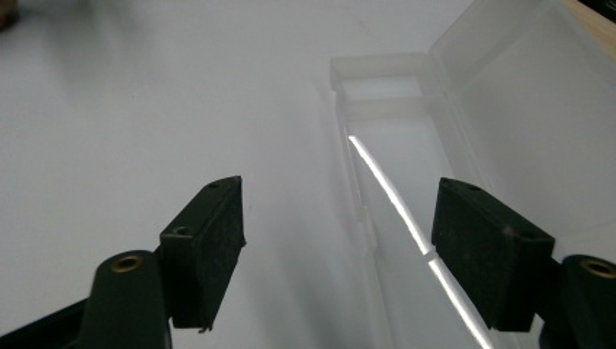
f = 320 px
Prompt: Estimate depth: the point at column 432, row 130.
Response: Roughly 22.1 cm

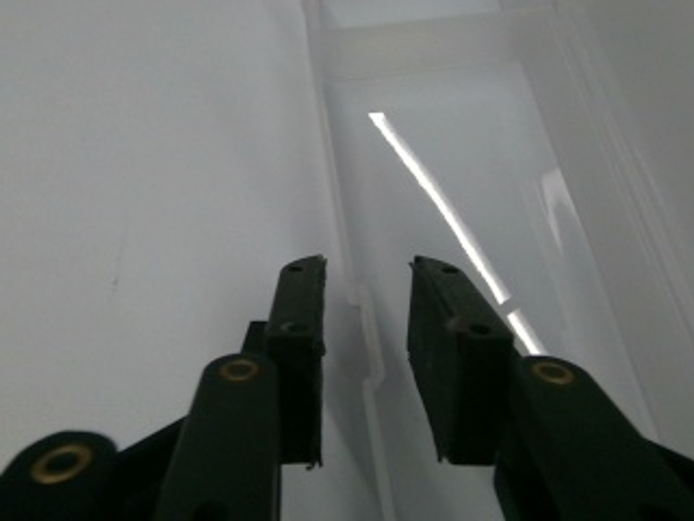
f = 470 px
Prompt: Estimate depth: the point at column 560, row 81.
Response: Roughly 15.6 cm

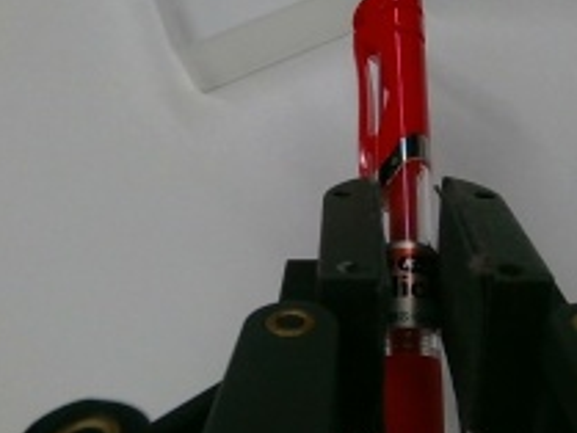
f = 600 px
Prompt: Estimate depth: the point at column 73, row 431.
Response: Roughly 6.0 cm

